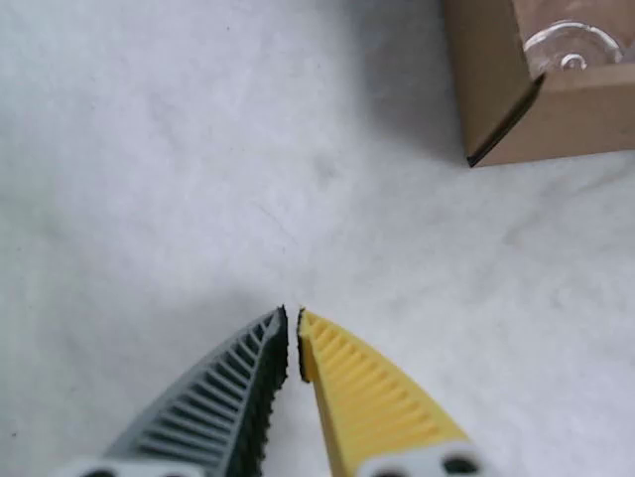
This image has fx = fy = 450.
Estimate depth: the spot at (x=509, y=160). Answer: approximately 157mm
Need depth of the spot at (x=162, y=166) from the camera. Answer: approximately 169mm
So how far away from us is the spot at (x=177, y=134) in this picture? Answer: approximately 170mm
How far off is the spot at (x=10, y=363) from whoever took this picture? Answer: approximately 157mm
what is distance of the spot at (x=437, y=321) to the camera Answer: approximately 154mm
